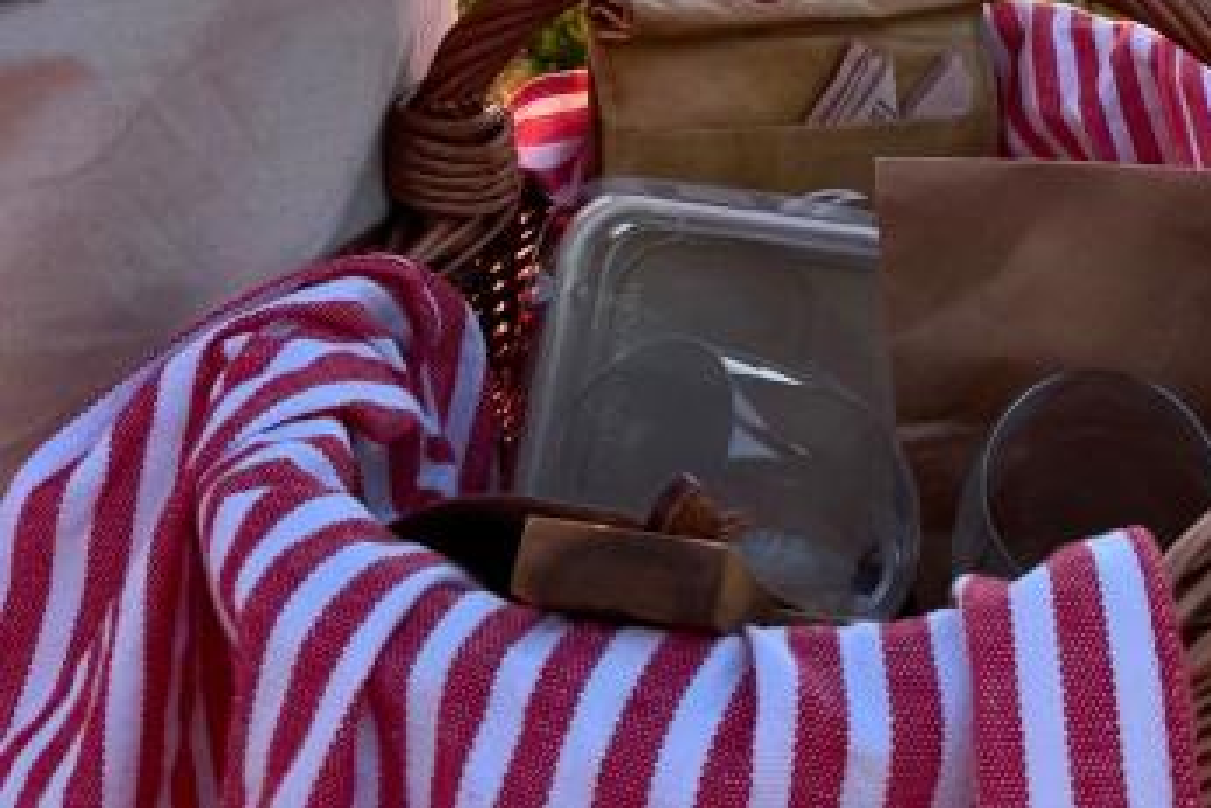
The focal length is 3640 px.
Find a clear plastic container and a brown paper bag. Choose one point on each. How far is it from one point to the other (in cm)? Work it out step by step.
Clear plastic container: pixel (729, 383), depth ≈ 157.4 cm
Brown paper bag: pixel (1072, 302), depth ≈ 154.7 cm
Gap in the image plane ≈ 15.1 cm
Depth gap = 157.4 - 154.7 = 2.7 cm
Straight-line distance = sqrt(gap in the image plane^2 + depth gap^2) = sqrt(15.1^2 + 2.7^2) = 15.3 cm
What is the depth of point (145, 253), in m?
1.472
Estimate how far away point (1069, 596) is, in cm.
123.5
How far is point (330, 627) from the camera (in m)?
1.231
